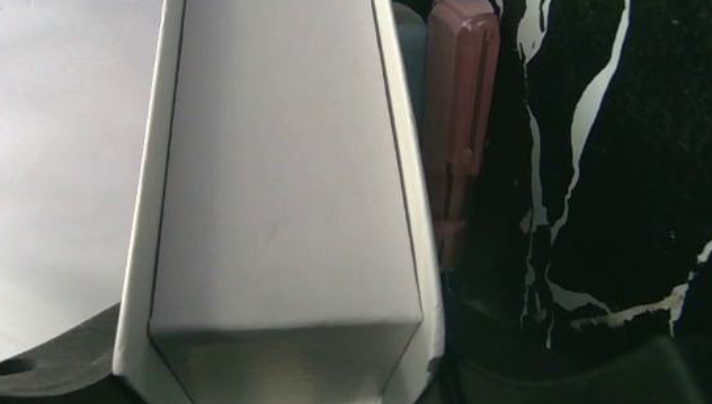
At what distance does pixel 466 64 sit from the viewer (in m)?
0.148

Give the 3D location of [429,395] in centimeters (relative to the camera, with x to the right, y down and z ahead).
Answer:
(1.0, 2.8, 8.5)

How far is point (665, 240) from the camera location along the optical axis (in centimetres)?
10.5

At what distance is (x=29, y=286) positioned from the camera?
563 millimetres

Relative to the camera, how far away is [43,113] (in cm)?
48.4

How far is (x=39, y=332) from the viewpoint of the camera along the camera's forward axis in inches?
23.28

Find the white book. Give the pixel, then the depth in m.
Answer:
(281, 131), 0.095 m

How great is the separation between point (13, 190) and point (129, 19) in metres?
0.204

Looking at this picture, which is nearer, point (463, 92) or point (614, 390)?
point (614, 390)

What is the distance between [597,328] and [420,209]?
0.199 ft

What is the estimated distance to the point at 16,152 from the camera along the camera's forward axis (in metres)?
0.495

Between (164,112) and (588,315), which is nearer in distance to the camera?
(164,112)

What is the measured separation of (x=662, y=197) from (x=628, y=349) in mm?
32

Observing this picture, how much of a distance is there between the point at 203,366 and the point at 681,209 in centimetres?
8.3

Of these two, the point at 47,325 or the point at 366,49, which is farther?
the point at 47,325

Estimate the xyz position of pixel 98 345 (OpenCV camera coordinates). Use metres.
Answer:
(-0.039, 0.022, 0.082)

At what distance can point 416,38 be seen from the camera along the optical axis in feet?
0.553

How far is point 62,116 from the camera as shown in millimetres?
490
